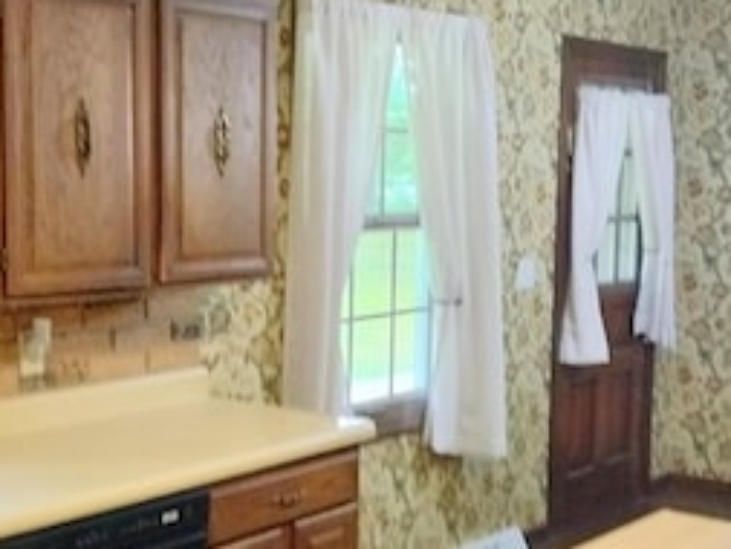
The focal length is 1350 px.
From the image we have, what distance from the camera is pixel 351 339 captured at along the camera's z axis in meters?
4.51

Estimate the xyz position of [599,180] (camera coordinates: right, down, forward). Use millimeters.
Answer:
(950, -381, 5436)

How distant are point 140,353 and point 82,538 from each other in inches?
38.6

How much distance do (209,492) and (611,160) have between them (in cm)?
289

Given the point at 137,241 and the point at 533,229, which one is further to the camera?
the point at 533,229

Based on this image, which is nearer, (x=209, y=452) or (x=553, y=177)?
(x=209, y=452)

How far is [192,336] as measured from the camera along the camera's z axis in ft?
12.8

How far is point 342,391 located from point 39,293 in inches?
49.3

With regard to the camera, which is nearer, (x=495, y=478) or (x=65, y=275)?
(x=65, y=275)

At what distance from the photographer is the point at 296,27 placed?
406 cm

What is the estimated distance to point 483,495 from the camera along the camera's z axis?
5.05m

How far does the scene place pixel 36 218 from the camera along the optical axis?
124 inches

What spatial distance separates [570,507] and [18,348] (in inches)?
111

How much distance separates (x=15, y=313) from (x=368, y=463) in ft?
4.88

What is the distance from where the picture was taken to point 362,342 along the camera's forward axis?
180 inches

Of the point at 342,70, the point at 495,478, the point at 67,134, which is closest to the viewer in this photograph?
the point at 67,134

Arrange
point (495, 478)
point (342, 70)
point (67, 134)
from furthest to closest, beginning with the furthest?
1. point (495, 478)
2. point (342, 70)
3. point (67, 134)

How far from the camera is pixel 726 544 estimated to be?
251 cm

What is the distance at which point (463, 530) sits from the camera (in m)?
4.96

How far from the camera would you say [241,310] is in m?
4.04

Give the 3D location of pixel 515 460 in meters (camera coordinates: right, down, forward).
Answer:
(0.59, 0.73, 5.22)

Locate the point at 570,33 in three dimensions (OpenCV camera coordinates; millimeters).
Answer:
(807, -947, 5290)

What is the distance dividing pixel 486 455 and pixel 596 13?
1.90m
